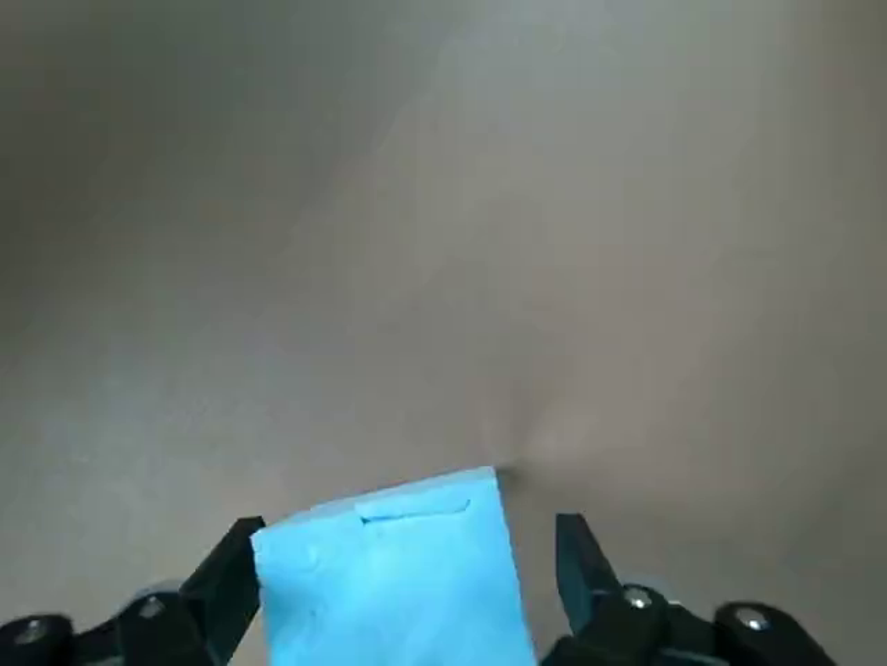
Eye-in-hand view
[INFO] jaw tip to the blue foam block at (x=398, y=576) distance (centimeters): 3.4
